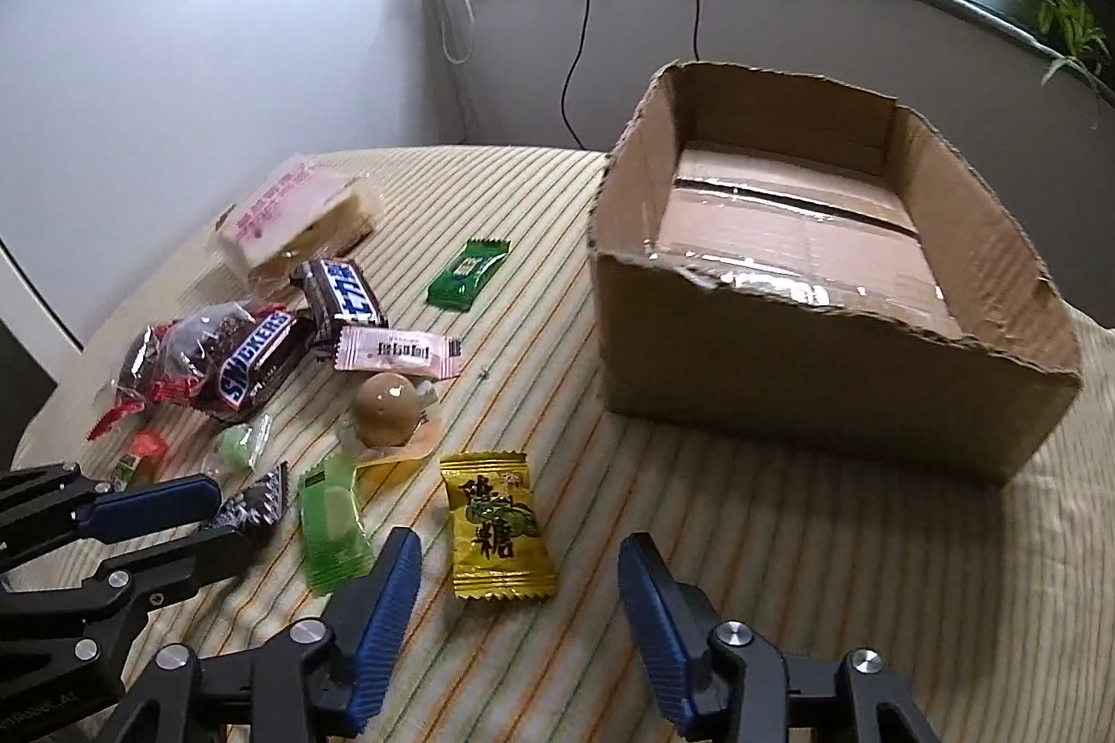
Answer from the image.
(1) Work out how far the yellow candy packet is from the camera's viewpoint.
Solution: 12.5 centimetres
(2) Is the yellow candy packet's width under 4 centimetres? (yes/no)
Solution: yes
